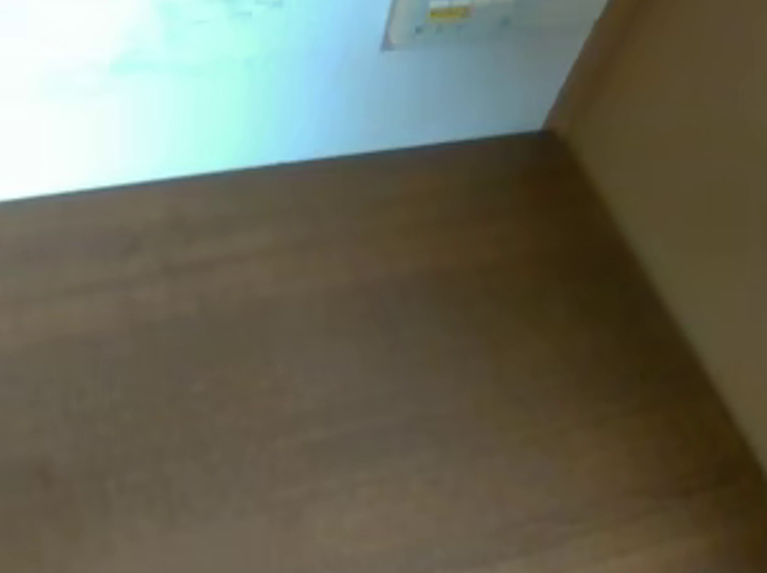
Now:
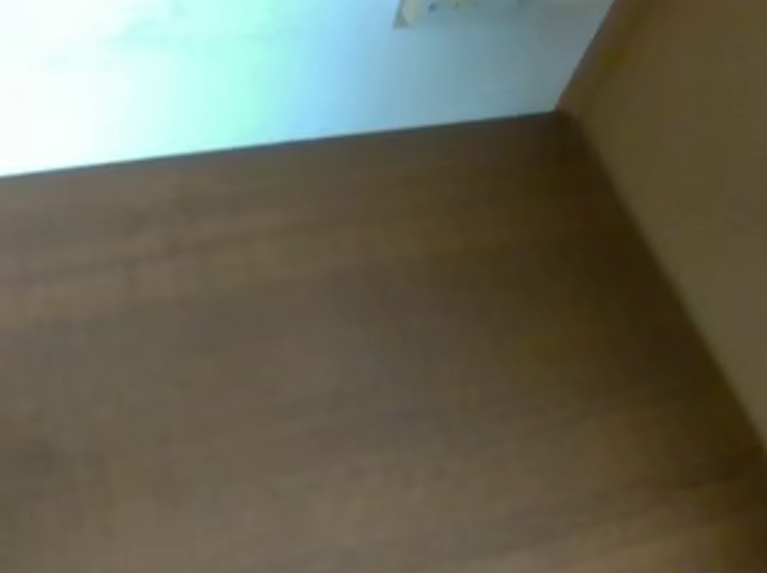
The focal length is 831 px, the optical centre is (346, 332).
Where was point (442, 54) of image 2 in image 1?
[429, 76]
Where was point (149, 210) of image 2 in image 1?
[144, 232]
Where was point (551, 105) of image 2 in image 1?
[538, 124]
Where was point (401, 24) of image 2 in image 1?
[387, 47]
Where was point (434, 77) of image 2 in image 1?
[422, 98]
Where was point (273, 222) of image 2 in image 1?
[267, 242]
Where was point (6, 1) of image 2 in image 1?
[3, 31]
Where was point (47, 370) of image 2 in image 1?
[45, 389]
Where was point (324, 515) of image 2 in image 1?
[319, 527]
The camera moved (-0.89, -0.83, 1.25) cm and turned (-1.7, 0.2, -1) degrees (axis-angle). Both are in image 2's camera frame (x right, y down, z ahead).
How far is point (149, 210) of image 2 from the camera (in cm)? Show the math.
Match in image 1: (144, 232)
Lens distortion: small
Corrected for the turn = (144, 232) rotated by (1.7, -0.2, 1) degrees = (142, 203)
Shift in x = 142 − 149 = -7 px, too small to triangulate
Depth ≈ 72.5 cm
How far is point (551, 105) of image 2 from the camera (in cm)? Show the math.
Match in image 1: (538, 124)
Lens distortion: small
Corrected for the turn = (538, 124) rotated by (1.7, -0.2, 1) degrees = (540, 101)
Shift in x = 540 − 551 = -11 px
Pixels from centre = 540 − 346 = 194 px
Depth = (focal length × move right − pixels from centre × move ahead) ÷ shift = (831 × (-0.89) − 194 × 1.25) ÷ (-11) = (-739.59 − 242.5) ÷ (-11) = -982.09 ÷ (-11) = 89.3 cm
